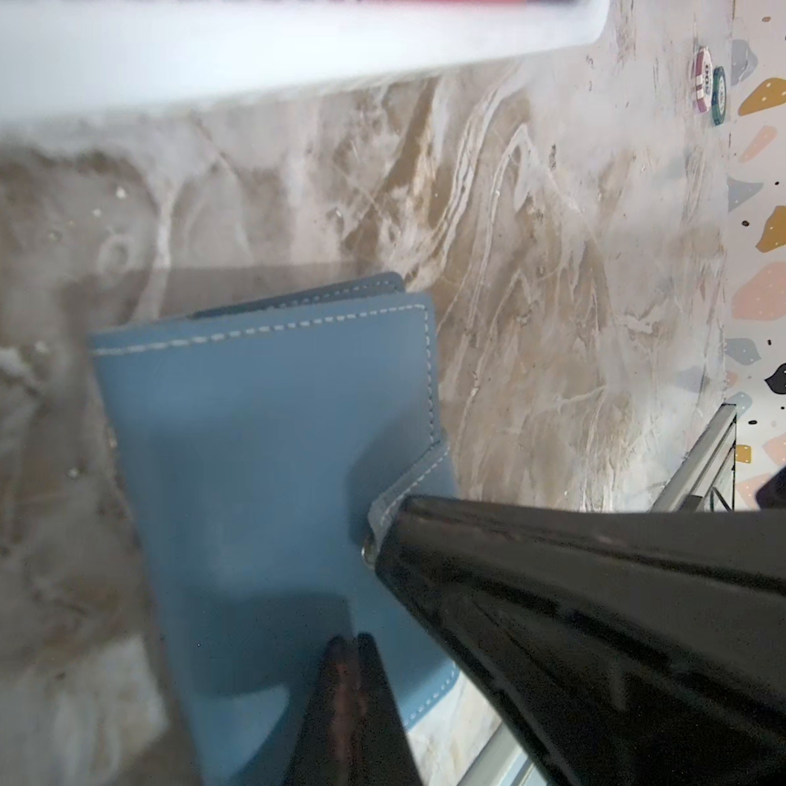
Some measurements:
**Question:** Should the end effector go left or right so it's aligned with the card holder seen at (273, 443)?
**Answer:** left

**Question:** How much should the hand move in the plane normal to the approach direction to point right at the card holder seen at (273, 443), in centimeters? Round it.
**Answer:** left: 1 and up: 5

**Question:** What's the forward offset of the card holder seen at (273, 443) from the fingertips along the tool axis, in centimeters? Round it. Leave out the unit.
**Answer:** 1

